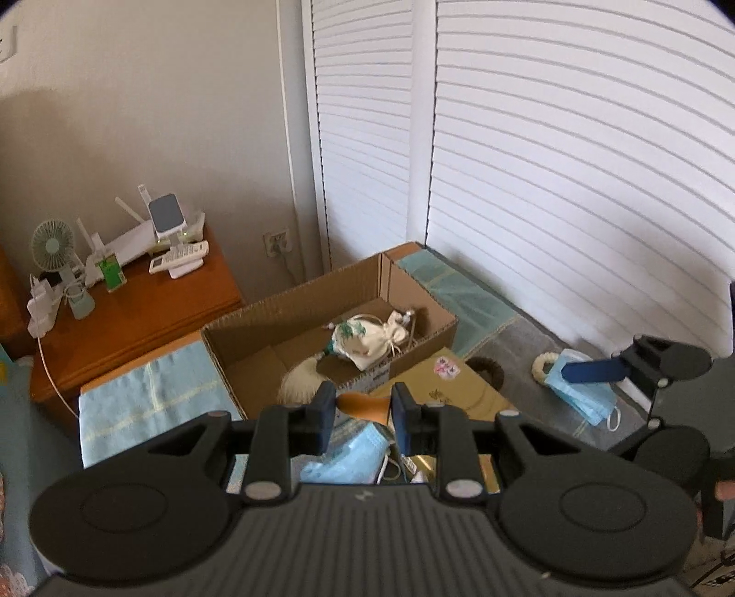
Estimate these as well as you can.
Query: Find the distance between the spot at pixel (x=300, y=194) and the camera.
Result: It's roughly 37.4 in from the lens.
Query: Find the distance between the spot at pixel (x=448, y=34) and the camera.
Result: It's roughly 13.1 in from the lens.
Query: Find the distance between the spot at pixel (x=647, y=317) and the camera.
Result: It's roughly 10.9 in from the lens.
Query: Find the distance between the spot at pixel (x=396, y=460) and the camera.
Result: It's roughly 10.7 in from the lens.
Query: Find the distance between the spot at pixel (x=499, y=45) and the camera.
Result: It's roughly 11.3 in from the lens.
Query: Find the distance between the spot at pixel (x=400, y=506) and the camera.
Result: It's roughly 2.2 in from the lens.
